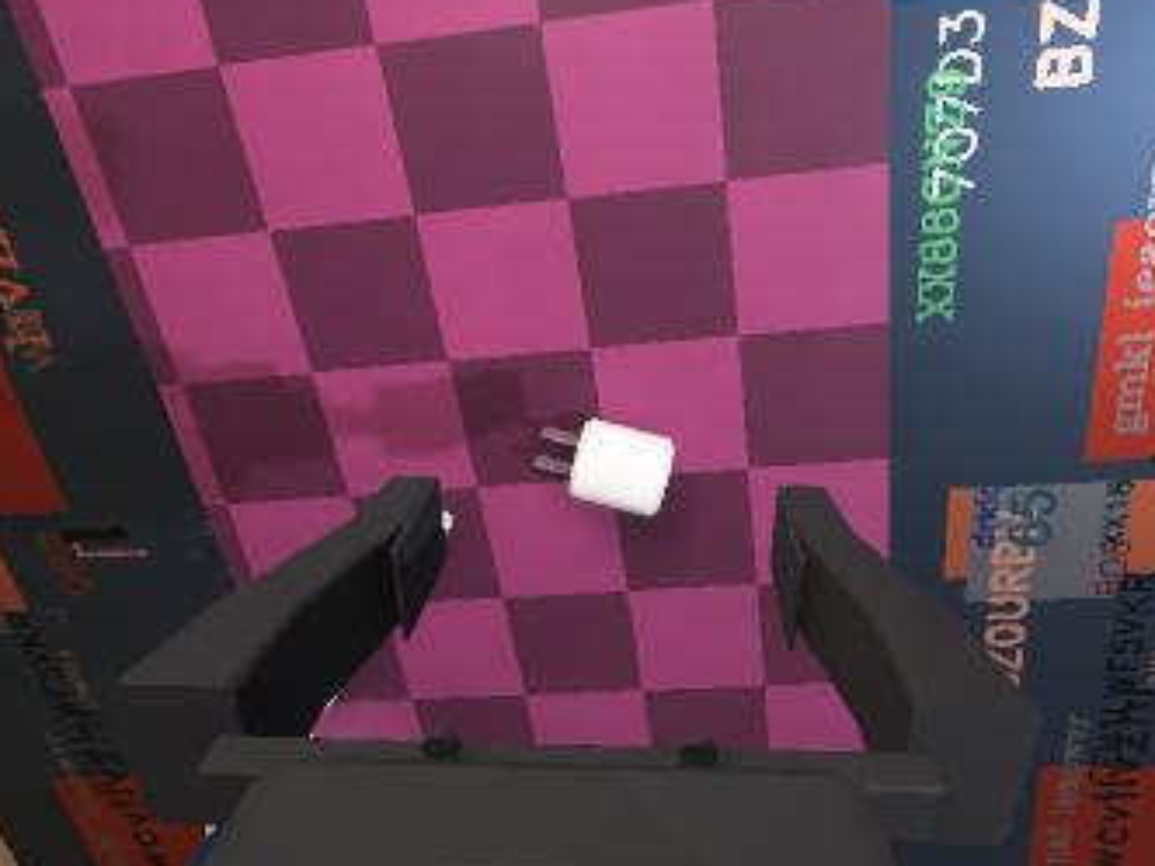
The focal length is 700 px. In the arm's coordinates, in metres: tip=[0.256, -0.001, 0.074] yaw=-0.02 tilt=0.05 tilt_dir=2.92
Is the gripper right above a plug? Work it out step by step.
Plug: pixel (614, 464)
Going straight down, the gripper lands at: (646, 358)
Gap right in the image ≈ -0.009 m
Gap up in the image ≈ -0.031 m
Image right, in the arm's axes = (cos(yaw), sin(yaw)) = (cos(-0.02), sin(-0.02)) = (1.000, -0.020)
Image up, in the arm's axes = (-sin(yaw), cos(yaw)) = (0.020, 1.000)
Move = gap right × image right + gap up × image up = -0.009 × (1.000, -0.020) + (-0.031) × (0.020, 1.000) = (-0.010, -0.031) m
Target = tip + move = (0.256, -0.001) + (-0.010, -0.031) = (0.246, -0.032) m
Distance to move = √((-0.010)² + (-0.031)²) = 0.033 m
Lined up (within 0.02 m)? 0.033 ≥ 0.02, so no
